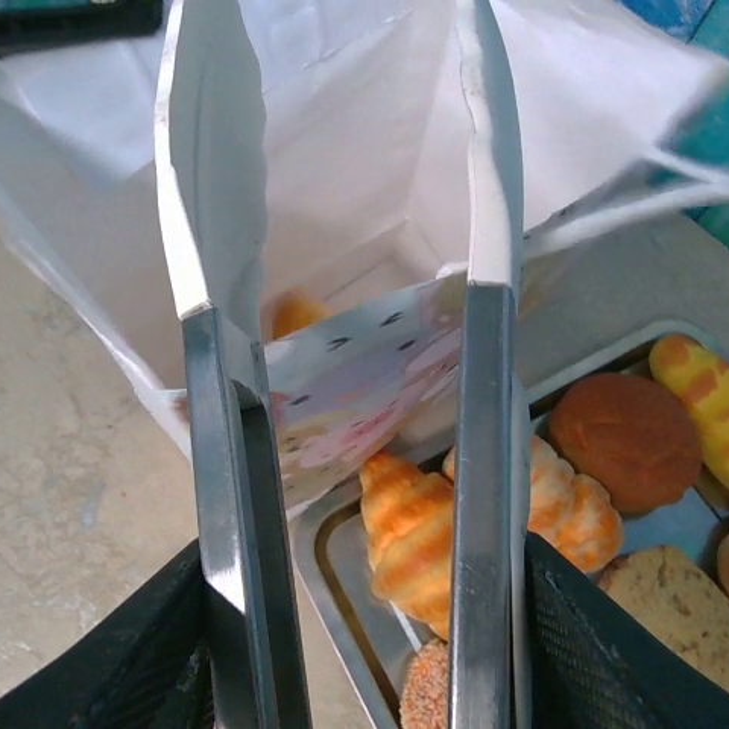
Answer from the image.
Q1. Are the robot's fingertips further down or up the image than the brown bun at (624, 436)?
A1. down

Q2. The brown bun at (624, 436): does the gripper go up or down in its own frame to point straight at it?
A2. down

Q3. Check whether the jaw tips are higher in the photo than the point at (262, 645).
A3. yes

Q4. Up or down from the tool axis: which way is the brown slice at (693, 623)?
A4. down

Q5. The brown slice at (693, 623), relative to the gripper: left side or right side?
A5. right

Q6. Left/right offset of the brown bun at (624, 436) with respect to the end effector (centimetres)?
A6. right: 16.2

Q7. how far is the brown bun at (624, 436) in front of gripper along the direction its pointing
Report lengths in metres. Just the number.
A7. 0.238

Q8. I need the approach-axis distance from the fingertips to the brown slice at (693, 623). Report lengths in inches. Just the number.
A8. 6.5

